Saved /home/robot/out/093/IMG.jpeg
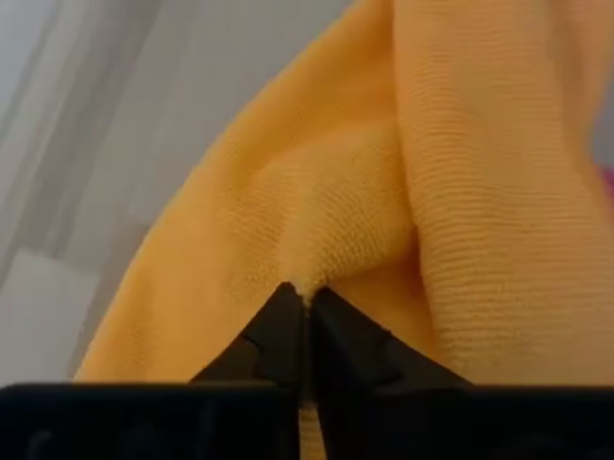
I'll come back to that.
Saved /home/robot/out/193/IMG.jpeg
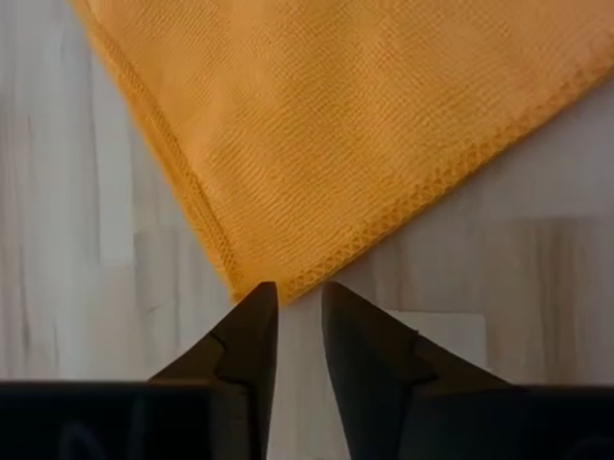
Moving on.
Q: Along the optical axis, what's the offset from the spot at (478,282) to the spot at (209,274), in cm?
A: 3.9
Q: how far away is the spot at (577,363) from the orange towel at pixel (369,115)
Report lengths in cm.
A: 8.5
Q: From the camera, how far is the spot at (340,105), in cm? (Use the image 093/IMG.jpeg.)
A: 14.0
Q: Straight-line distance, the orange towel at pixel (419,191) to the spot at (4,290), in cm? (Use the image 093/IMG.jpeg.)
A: 16.6
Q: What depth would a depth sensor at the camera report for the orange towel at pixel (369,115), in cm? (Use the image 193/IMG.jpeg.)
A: 12.5
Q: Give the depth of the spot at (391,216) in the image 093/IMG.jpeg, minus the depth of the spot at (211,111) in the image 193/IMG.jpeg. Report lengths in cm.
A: -3.0
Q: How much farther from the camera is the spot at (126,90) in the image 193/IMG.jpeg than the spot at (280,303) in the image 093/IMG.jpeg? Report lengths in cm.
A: 7.2
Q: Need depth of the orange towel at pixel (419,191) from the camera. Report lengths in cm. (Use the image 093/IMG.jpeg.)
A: 11.9
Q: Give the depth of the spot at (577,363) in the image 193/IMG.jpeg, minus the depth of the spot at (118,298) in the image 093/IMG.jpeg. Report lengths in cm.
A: -2.6
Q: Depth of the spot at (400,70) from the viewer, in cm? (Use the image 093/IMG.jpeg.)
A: 13.0
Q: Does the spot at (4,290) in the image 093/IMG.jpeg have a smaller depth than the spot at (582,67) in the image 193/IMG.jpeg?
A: No
